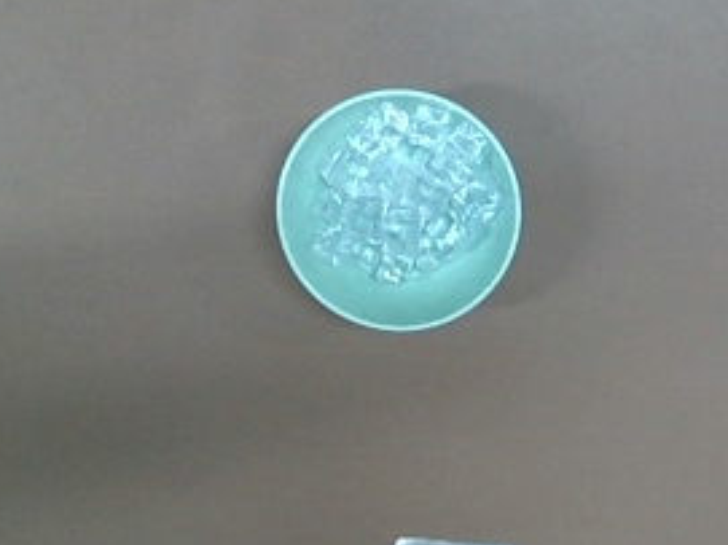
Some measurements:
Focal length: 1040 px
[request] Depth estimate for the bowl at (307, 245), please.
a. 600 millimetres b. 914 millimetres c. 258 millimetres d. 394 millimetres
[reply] a.
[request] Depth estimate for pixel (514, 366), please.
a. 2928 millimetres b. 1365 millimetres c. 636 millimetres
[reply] c.
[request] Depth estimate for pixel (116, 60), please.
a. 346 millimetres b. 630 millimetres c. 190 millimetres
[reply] b.
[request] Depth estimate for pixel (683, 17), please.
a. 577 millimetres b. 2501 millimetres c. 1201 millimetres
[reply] a.
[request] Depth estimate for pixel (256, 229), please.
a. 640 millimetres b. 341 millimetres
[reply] a.
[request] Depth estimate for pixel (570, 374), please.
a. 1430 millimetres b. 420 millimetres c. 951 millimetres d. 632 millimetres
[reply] d.
